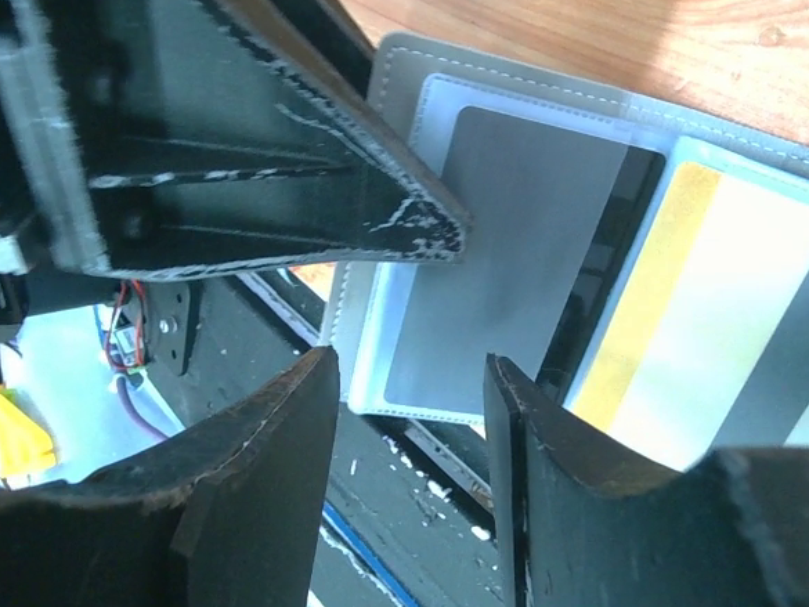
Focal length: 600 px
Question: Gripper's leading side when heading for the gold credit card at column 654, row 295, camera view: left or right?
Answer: right

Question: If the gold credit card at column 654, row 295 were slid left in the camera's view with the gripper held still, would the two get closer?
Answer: yes

